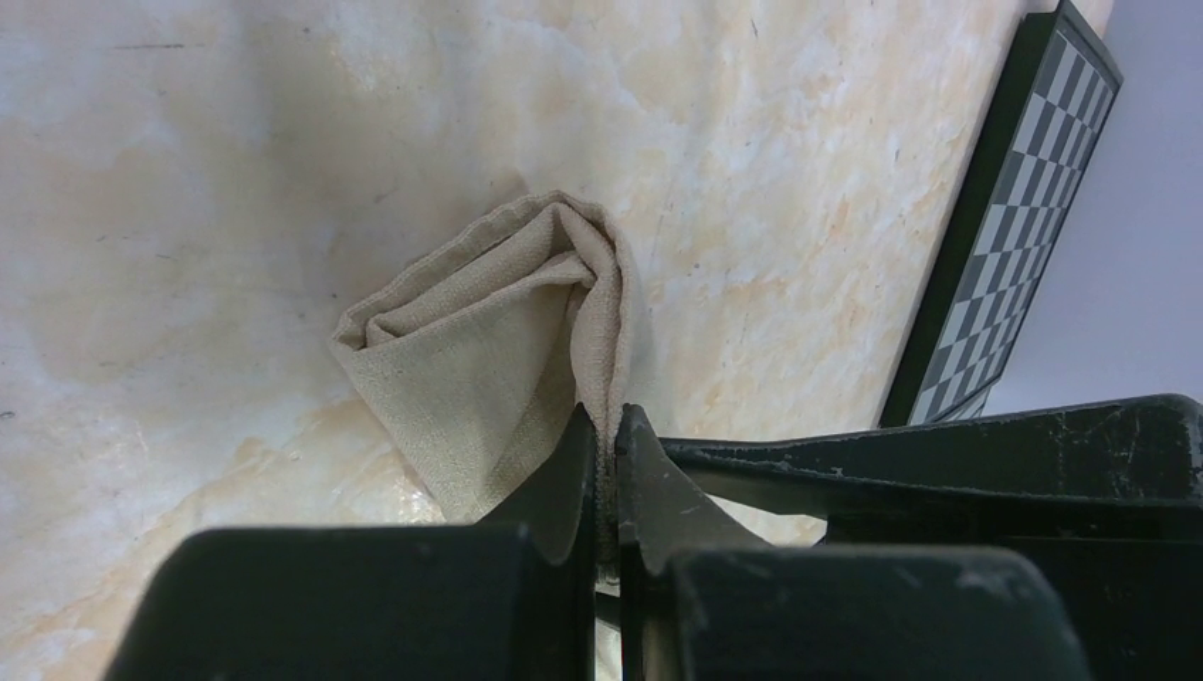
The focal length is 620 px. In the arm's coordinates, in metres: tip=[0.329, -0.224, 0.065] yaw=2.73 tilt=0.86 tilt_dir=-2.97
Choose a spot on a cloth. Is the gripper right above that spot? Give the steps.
Cloth: at (502, 334)
Where the gripper would land: (559, 391)
Offset right in the image ≈ -0.012 m
Offset up in the image ≈ 0.019 m
Image right, in the arm's axes = (cos(yaw), sin(yaw)) = (cos(2.73), sin(2.73)) = (-0.916, 0.400)
Image up, in the arm's axes = (-sin(yaw), cos(yaw)) = (-0.400, -0.916)
Move = offset right * image right + offset up * image up = -0.012 * (-0.916, 0.400) + 0.019 * (-0.400, -0.916) = (0.003, -0.022) m
Goal = tip + move = (0.329, -0.224) + (0.003, -0.022) = (0.332, -0.246) m
Length of the move = sqrt(0.003^2 + (-0.022)^2) = 0.022 m
Lined up (within 0.02 m)? 0.022 >= 0.02, so no
